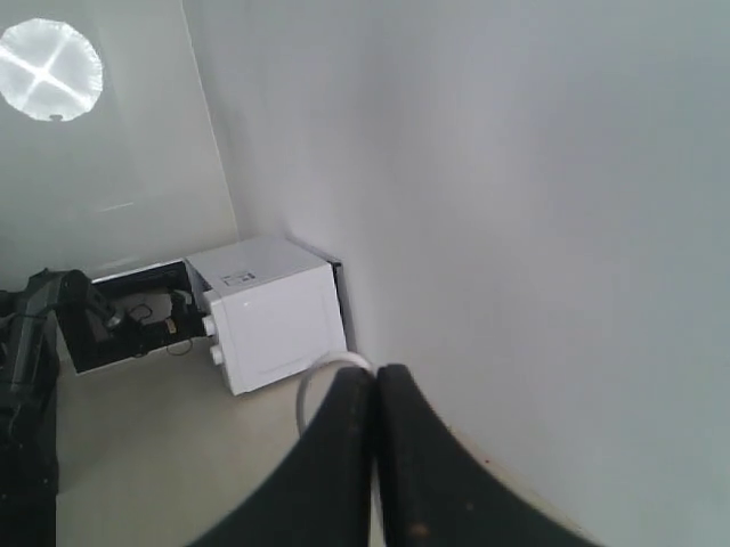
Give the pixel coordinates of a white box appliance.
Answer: x=273, y=313
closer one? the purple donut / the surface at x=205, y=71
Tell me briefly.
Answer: I can't spot any purple donut.
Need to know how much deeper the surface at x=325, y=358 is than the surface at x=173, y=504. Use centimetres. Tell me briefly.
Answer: The surface at x=325, y=358 is 38 cm farther back.
